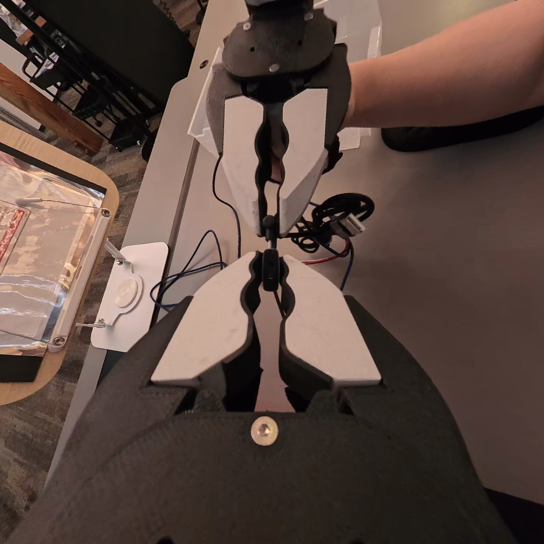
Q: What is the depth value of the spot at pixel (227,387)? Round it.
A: 0.07 m
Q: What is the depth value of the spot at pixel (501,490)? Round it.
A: 0.20 m
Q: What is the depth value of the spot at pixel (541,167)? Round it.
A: 0.26 m
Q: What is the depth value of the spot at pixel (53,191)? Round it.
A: 0.32 m
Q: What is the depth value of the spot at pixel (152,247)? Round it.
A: 0.50 m
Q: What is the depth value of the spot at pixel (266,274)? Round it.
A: 0.12 m
